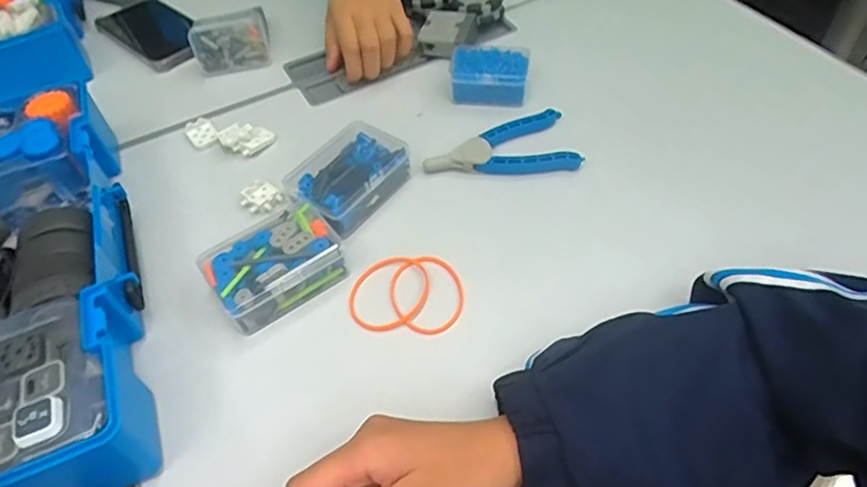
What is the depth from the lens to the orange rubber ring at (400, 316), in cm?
44.1
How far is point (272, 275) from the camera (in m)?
0.425
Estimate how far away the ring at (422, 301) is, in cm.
43.8
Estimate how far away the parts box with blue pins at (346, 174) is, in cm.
49.8
